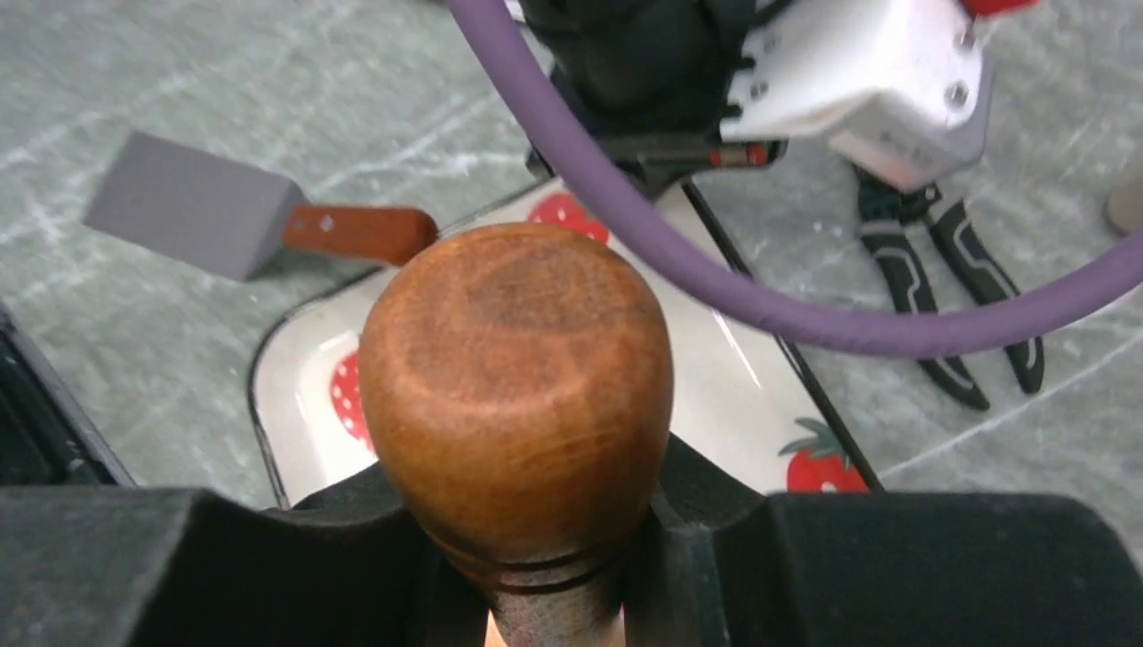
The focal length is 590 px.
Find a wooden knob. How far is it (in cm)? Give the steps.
Location: (514, 356)
Edge pixels: (373, 439), (668, 430)
Size in the image = sqrt((668 - 373)^2 + (439 - 430)^2) = 295 px
True size ≈ 3.1 cm
Distance = focal length * true size / size in the image = 590 * 3.1 / 295 = 6.2 cm
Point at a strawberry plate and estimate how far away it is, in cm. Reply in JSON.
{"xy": [755, 418], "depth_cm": 29.0}
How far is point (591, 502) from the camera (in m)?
0.06
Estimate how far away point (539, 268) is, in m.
0.07
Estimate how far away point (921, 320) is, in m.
0.09
